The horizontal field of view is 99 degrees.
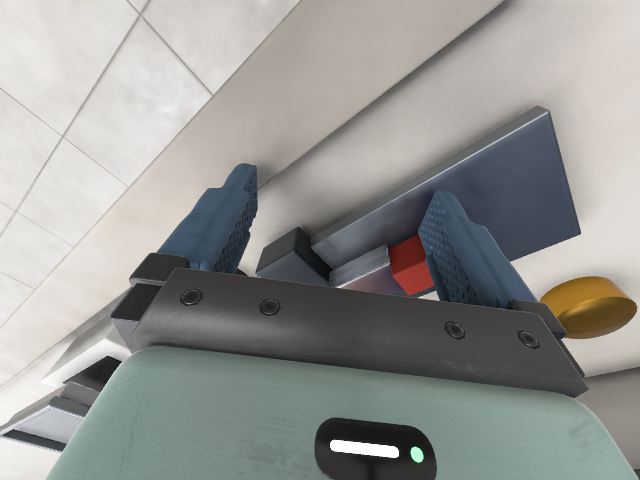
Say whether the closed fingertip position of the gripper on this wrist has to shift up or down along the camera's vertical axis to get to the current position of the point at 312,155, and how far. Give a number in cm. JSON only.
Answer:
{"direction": "up", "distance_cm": 3.4}

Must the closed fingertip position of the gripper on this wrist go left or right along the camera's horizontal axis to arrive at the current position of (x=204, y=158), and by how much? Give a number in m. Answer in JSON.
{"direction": "left", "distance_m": 0.078}

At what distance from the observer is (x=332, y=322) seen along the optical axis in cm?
6.1

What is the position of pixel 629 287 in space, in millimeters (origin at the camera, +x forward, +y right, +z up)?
(236, 269, -41)

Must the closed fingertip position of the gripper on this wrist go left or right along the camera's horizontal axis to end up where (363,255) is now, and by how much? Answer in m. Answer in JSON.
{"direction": "right", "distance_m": 0.019}

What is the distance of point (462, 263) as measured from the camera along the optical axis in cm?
10.5

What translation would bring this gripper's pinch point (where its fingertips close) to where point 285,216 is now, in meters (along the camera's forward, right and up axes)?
(0.059, -0.039, -0.004)

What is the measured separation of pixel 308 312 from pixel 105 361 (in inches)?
11.77

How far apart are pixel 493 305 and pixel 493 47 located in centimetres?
13.4

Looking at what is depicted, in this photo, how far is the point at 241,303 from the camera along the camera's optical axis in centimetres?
6.2

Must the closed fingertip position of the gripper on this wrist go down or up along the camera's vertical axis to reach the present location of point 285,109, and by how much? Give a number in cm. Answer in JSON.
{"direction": "up", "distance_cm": 4.2}

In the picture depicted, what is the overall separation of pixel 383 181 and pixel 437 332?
14.1cm

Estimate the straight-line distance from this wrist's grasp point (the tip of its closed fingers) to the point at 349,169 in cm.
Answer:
4.2

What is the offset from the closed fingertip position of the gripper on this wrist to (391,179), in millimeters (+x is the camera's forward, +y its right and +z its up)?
(35, 36, 19)

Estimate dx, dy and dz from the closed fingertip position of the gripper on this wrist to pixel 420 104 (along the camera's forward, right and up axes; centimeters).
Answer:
(0.5, 4.5, 5.6)

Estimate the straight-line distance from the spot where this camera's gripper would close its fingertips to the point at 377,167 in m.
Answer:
0.05

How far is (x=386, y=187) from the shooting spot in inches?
7.49

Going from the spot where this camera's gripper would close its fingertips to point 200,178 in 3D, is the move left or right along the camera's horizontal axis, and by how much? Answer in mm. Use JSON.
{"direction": "left", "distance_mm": 83}

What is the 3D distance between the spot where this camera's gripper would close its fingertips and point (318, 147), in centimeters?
4.7

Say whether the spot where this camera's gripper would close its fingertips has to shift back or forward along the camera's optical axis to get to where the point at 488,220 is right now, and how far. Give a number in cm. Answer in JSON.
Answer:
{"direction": "forward", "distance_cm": 3.1}
